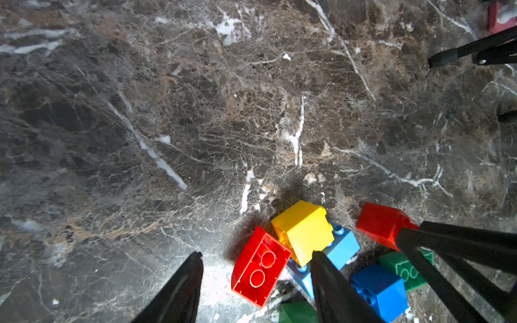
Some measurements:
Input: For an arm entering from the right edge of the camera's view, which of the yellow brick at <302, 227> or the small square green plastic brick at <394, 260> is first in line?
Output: The small square green plastic brick.
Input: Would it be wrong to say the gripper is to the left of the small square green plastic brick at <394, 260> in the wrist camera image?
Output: No.
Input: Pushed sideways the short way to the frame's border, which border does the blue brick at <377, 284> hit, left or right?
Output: Right.
